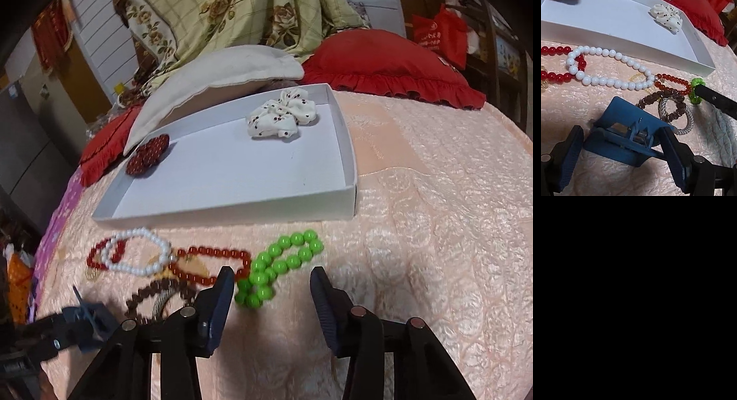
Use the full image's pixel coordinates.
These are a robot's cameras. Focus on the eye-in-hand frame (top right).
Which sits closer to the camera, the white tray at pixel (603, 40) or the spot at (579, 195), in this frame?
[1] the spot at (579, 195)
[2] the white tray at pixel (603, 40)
[1]
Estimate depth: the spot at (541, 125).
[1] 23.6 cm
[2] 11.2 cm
[2]
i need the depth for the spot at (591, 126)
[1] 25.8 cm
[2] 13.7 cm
[2]
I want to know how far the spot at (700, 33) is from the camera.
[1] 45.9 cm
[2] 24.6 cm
[1]
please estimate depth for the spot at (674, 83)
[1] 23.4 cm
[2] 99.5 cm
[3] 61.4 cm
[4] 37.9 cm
[1]
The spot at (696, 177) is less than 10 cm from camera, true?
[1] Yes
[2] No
[1]
